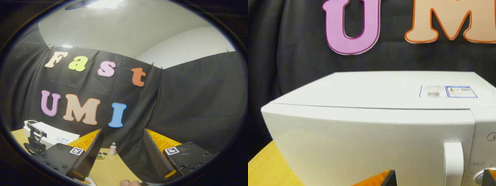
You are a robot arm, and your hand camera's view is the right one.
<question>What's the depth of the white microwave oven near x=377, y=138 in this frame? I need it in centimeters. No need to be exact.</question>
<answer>18cm</answer>
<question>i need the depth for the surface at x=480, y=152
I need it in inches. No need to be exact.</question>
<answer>6in</answer>
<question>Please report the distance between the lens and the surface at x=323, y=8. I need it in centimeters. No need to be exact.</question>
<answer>66cm</answer>
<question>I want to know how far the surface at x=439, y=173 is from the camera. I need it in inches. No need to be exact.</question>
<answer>7in</answer>
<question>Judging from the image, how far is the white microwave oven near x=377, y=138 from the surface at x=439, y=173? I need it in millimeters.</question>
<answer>92mm</answer>
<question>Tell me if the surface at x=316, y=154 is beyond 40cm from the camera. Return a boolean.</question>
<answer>false</answer>
